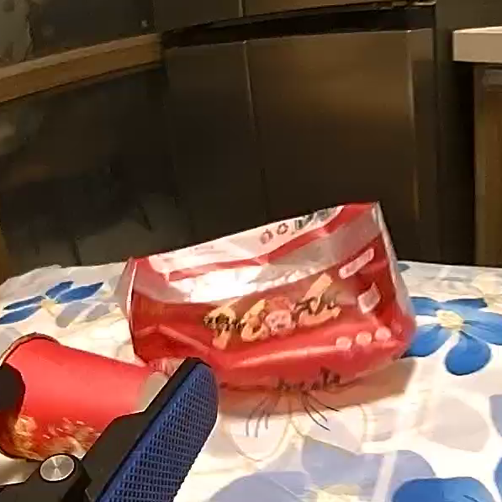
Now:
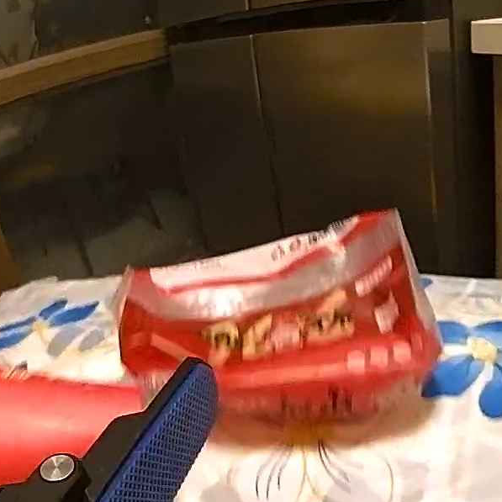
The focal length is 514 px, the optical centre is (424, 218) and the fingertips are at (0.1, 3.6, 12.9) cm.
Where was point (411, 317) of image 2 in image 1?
[392, 305]
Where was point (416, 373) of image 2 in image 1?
[395, 350]
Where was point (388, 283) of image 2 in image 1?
[370, 272]
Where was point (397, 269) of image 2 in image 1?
[379, 259]
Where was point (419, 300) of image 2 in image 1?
[397, 287]
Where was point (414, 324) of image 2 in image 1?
[395, 311]
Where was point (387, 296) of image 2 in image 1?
[370, 284]
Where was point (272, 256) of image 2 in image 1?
[261, 240]
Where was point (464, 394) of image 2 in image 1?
[432, 356]
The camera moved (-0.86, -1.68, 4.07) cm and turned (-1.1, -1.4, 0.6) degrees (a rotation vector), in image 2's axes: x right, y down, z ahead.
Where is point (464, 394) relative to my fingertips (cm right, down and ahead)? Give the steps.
Same point in image 1: (432, 356)
Lens distortion: too large to triangulate
Estimated depth: about 26.1 cm
Right of the camera: about 2.1 cm
Down from the camera: about 9.4 cm
From the fingertips = (right, down, depth) - fingertips = (2.1, 9.4, 26.1) - (0.1, 3.6, 12.9) = (2.0, 5.8, 13.2) cm
Between the fingers? no
